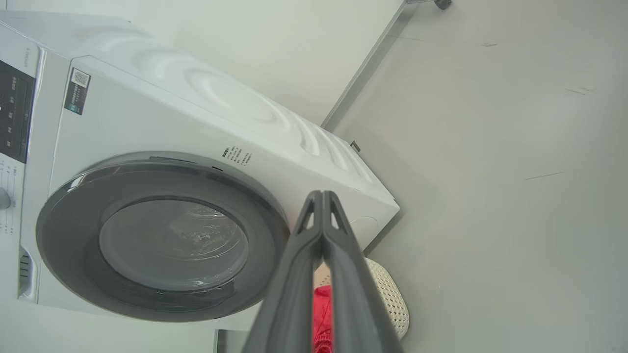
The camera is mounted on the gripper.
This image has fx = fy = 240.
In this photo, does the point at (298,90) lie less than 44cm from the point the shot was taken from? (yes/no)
no

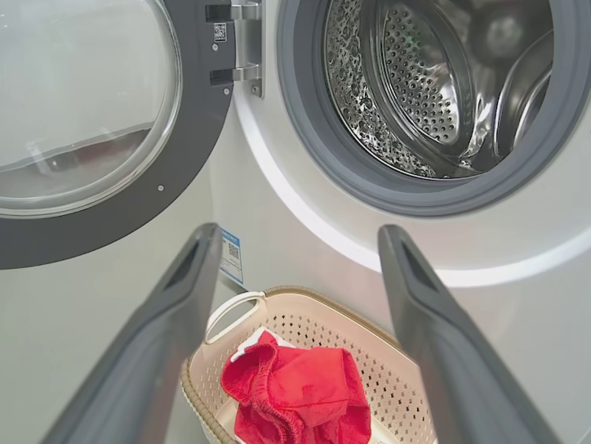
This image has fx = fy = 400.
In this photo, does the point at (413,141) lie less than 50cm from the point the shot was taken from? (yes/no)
no

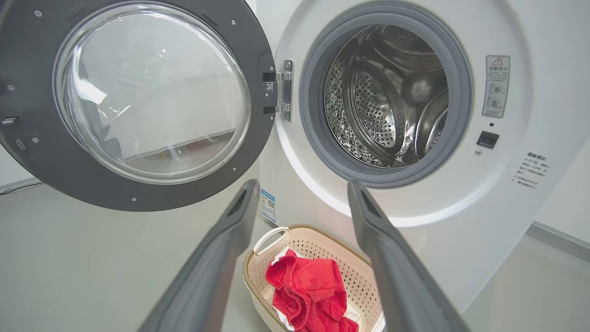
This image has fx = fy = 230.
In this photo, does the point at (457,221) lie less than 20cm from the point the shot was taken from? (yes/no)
no

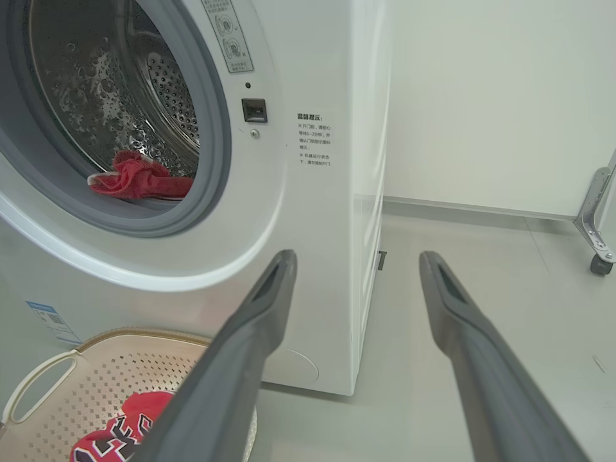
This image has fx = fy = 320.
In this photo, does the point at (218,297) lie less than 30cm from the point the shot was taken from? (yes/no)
no

